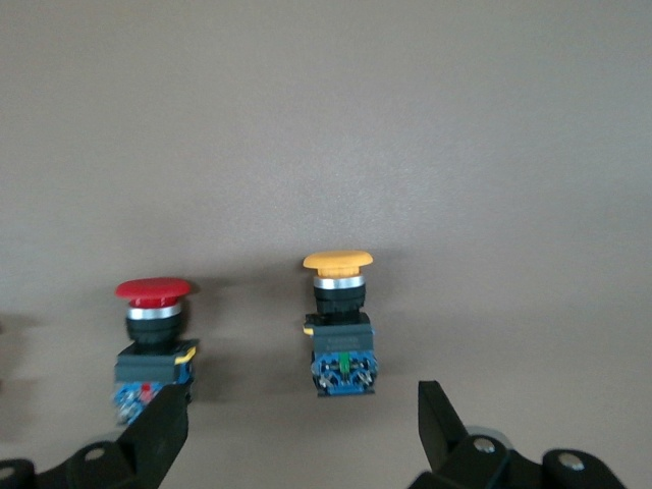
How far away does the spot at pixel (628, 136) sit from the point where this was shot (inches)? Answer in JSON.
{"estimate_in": 9.9}
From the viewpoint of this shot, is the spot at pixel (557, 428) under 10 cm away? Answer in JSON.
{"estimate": false}
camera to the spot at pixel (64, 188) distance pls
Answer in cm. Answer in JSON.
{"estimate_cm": 23.9}
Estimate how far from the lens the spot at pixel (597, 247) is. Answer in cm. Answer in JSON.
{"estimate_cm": 25.2}
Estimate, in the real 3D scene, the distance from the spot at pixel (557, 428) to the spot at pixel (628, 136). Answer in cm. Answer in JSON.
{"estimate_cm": 19.4}
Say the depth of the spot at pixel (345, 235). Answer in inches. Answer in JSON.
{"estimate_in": 9.7}
